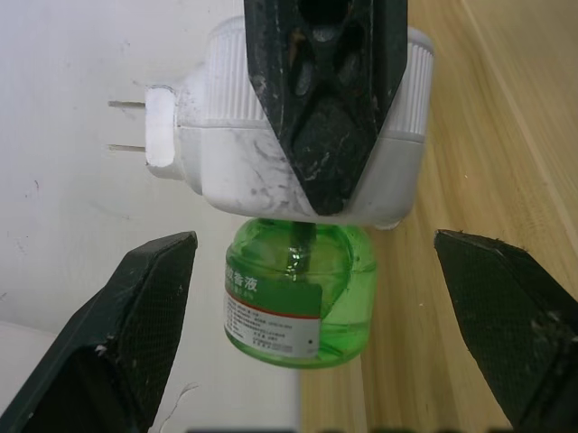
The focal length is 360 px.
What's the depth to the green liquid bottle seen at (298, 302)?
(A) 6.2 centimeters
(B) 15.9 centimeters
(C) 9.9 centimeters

(C) 9.9 centimeters

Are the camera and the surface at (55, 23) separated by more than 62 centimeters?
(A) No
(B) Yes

(A) No

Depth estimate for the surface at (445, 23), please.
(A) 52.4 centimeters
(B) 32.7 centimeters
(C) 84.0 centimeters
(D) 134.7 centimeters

(B) 32.7 centimeters

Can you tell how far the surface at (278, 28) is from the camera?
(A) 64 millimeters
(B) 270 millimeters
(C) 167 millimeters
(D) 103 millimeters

(A) 64 millimeters

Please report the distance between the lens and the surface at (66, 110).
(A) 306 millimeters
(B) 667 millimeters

(A) 306 millimeters

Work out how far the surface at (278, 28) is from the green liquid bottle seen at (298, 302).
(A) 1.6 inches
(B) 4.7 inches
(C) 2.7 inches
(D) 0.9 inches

(C) 2.7 inches

